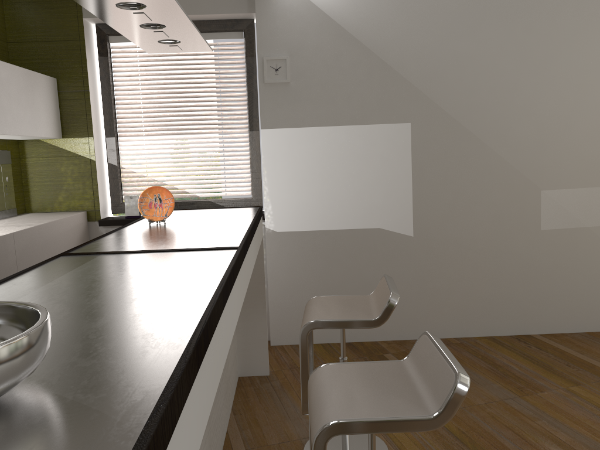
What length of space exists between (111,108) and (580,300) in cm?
391

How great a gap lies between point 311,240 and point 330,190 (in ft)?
1.32

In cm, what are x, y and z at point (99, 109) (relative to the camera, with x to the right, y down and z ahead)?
(-155, -89, 400)

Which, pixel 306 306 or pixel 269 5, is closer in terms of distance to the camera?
pixel 306 306

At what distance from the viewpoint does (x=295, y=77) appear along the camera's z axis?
12.2 feet

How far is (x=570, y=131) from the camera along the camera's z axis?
383 centimetres

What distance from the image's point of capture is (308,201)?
3.85 m

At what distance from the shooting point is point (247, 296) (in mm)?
3390

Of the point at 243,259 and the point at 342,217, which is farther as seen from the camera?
the point at 342,217

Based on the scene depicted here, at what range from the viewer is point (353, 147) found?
3.81m

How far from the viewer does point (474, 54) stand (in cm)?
374

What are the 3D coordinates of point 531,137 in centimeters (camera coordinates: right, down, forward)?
(170, -65, 383)

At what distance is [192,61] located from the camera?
1492 cm

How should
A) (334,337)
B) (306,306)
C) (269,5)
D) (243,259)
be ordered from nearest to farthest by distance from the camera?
1. (243,259)
2. (306,306)
3. (269,5)
4. (334,337)

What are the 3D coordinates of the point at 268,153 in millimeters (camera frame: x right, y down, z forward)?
(-229, -521, 3802)

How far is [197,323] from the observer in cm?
105

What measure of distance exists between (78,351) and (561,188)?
12.5 feet

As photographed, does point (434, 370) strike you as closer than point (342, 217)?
Yes

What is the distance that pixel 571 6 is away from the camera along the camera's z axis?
12.2 ft

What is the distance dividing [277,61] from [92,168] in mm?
1591

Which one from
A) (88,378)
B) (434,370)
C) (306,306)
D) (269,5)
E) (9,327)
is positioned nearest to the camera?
(88,378)

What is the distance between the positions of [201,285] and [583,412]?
2.50 metres

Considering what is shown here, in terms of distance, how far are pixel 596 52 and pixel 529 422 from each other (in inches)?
105
